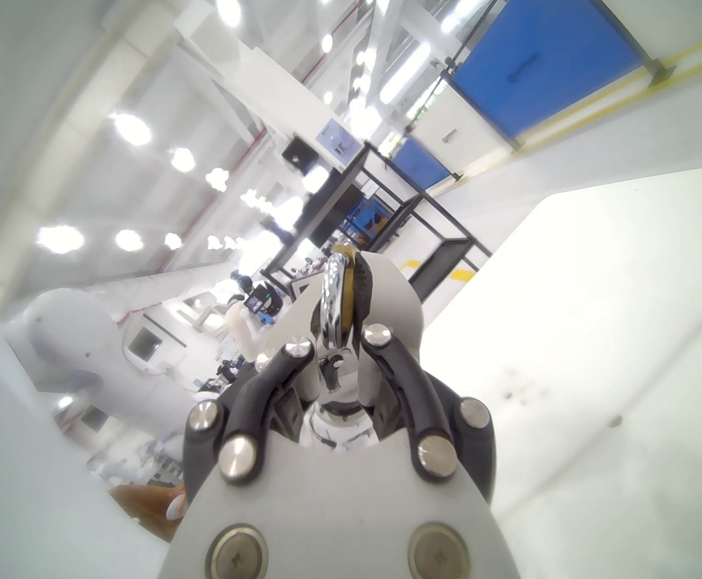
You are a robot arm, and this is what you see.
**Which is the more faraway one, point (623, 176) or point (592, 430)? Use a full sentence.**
Of point (623, 176) and point (592, 430), the more remote from the camera is point (623, 176).

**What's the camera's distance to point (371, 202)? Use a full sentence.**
From the viewpoint of this photo, point (371, 202) is 3.92m away.

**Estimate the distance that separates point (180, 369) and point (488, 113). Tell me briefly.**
Straight-line distance, point (180, 369) to point (488, 113): 6.45m.

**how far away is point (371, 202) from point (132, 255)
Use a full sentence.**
The straight-line distance between point (132, 255) and point (371, 202) is 4.42m.

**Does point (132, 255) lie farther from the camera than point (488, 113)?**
Yes.

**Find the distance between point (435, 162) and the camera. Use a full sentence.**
In this image, the depth of point (435, 162) is roughly 3.67m.

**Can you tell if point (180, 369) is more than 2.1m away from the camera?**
Yes.

